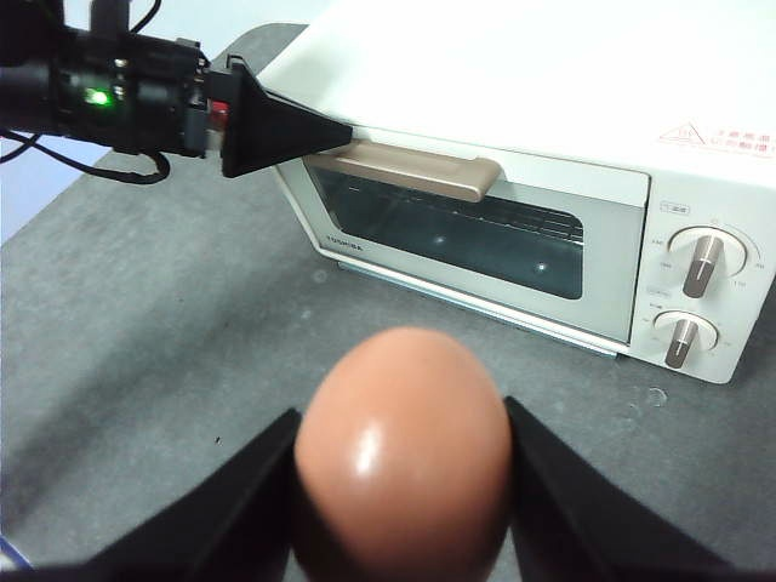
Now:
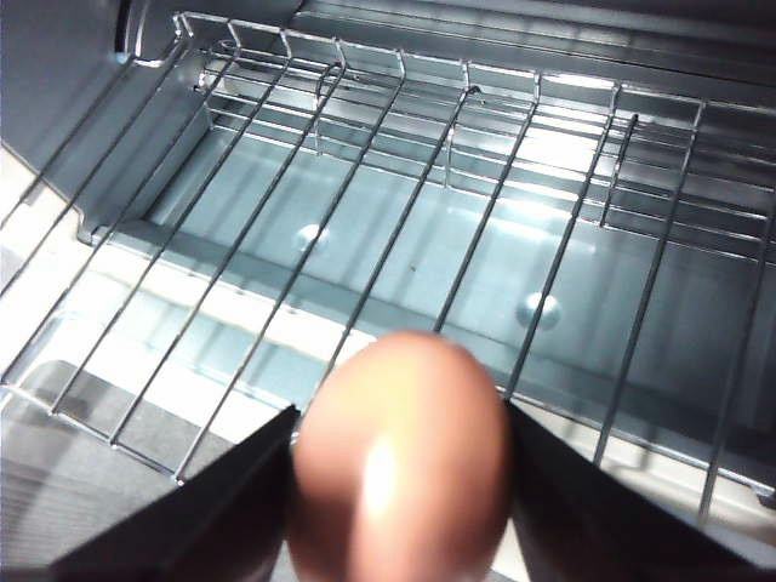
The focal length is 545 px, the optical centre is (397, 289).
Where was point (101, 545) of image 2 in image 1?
on the gripper
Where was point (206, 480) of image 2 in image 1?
on the gripper
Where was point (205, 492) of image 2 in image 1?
on the gripper
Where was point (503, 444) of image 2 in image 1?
on the gripper
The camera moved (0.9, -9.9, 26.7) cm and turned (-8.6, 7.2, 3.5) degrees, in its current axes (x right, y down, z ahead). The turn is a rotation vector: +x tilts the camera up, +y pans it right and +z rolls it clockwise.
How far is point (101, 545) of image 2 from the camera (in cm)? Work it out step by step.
Match in image 1: it moves with the camera, so can't triangulate
Depth ≈ 7.1 cm
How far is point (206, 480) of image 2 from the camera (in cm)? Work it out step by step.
Match in image 1: it moves with the camera, so can't triangulate
Depth ≈ 8.7 cm
